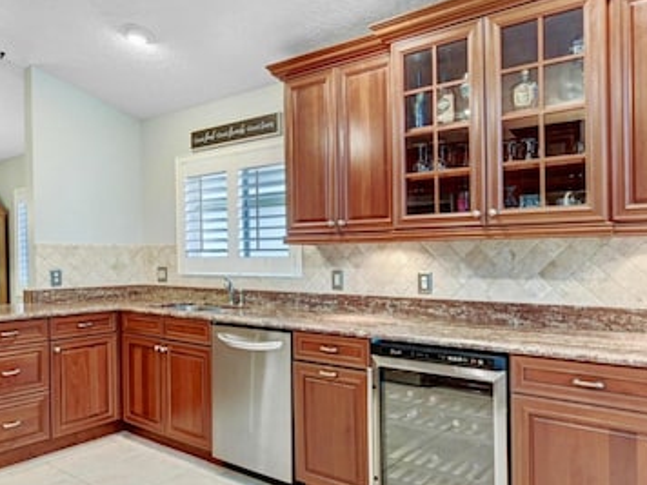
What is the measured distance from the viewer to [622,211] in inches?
87.1

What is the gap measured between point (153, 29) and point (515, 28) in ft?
6.89

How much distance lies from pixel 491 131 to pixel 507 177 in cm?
21

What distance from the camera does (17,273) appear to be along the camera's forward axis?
6288 mm

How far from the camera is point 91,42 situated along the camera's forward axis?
135 inches

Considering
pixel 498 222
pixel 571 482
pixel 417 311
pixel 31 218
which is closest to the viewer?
pixel 571 482

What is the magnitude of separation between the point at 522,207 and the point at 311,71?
4.67 ft

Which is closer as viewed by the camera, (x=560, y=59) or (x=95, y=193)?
(x=560, y=59)

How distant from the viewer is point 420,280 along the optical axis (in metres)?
3.06

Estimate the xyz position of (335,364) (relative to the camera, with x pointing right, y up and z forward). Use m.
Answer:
(0.05, -0.60, 2.67)

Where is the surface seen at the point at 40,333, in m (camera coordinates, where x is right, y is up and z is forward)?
(-1.78, -0.57, 3.27)

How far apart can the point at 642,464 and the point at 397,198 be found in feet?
4.75

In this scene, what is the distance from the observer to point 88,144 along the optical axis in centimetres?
413

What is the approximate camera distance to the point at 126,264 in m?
4.36

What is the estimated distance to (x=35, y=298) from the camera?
12.3 ft

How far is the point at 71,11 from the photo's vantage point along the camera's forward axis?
3098 mm

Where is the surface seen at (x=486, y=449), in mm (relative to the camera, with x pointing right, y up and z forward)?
(646, -833, 2255)

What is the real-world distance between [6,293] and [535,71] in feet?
20.5

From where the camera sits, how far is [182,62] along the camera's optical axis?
11.7 ft

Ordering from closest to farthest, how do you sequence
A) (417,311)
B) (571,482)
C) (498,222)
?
(571,482) → (498,222) → (417,311)

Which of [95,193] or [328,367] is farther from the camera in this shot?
[95,193]

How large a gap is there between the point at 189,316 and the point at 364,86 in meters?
1.69
